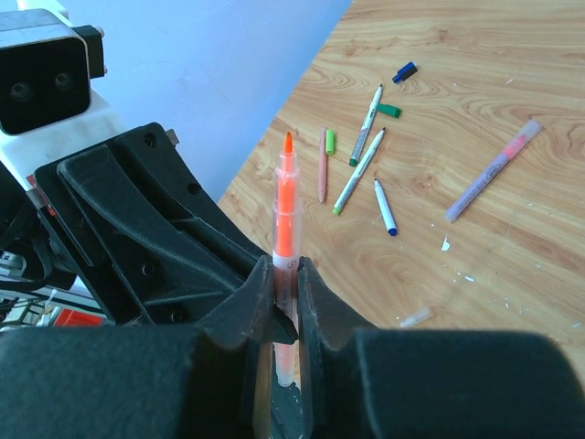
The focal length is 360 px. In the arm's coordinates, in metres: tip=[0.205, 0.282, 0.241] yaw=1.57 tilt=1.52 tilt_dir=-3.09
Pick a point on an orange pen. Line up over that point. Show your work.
Orange pen: at (287, 200)
Where the gripper would land: (477, 366)
Gap right in the picture ≈ 0.032 m (measured parallel to the ground, though from here the point appears left of the landing spot)
Gap up in the picture ≈ 0.001 m
Picture right, in the arm's axes = (cos(yaw), sin(yaw)) = (cos(1.57), sin(1.57)) = (0.001, 1.000)
Picture up, in the arm's axes = (-sin(yaw), cos(yaw)) = (-1.000, 0.001)
Move = gap right * picture right + gap up * picture up = 0.032 * (0.001, 1.000) + 0.001 * (-1.000, 0.001) = (-0.001, 0.032) m
New position = tip + move = (0.205, 0.282) + (-0.001, 0.032) = (0.204, 0.314) m
Distance to move = sqrt((-0.001)^2 + 0.032^2) = 0.032 m
Lined up before moving (within 0.02 m)? 0.032 >= 0.02, so no
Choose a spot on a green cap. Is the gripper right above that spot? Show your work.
Green cap: at (385, 109)
Where the gripper would land: (477, 366)
Gap right in the picture ≈ -0.016 m
Gap up in the picture ≈ 0.334 m
Picture right, in the arm's axes = (cos(yaw), sin(yaw)) = (cos(1.57), sin(1.57)) = (0.001, 1.000)
Picture up, in the arm's axes = (-sin(yaw), cos(yaw)) = (-1.000, 0.001)
Move = gap right * picture right + gap up * picture up = -0.016 * (0.001, 1.000) + 0.334 * (-1.000, 0.001) = (-0.334, -0.016) m
New position = tip + move = (0.205, 0.282) + (-0.334, -0.016) = (-0.129, 0.266) m
Distance to move = sqrt((-0.334)^2 + (-0.016)^2) = 0.334 m
Lined up (within 0.02 m)? 0.334 >= 0.02, so no
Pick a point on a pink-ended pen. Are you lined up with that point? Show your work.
Pink-ended pen: at (533, 127)
Where the gripper would land: (477, 366)
Gap right in the picture ≈ 0.115 m
Gap up in the picture ≈ 0.189 m
Picture right, in the arm's axes = (cos(yaw), sin(yaw)) = (cos(1.57), sin(1.57)) = (0.001, 1.000)
Picture up, in the arm's axes = (-sin(yaw), cos(yaw)) = (-1.000, 0.001)
Move = gap right * picture right + gap up * picture up = 0.115 * (0.001, 1.000) + 0.189 * (-1.000, 0.001) = (-0.189, 0.115) m
New position = tip + move = (0.205, 0.282) + (-0.189, 0.115) = (0.016, 0.397) m
Distance to move = sqrt((-0.189)^2 + 0.115^2) = 0.221 m
Lined up (within 0.02 m)? 0.221 >= 0.02, so no
